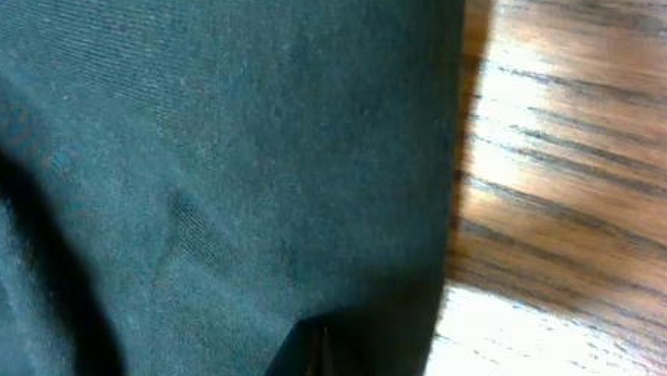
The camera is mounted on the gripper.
In terms of distance to the camera, which is greater: the spot at (437,126) or the spot at (139,216)?
Options: the spot at (139,216) | the spot at (437,126)
Answer: the spot at (139,216)
Does the spot at (59,199) lie beyond 250 mm of the camera?
Options: No | Yes
Answer: No
Depth to the spot at (6,221), please.
Options: 214 mm | 488 mm | 323 mm | 142 mm
Answer: 142 mm
What distance separates the spot at (432,132) from the camera?
Options: 90 mm | 52 mm
Answer: 90 mm
How long would a straight line from the spot at (432,132) to the spot at (6,221) be?
Options: 196 mm | 130 mm | 295 mm
Answer: 130 mm
Could you estimate how far the spot at (519,249) is from the camera?
Options: 98 mm | 185 mm | 660 mm | 350 mm
Answer: 98 mm
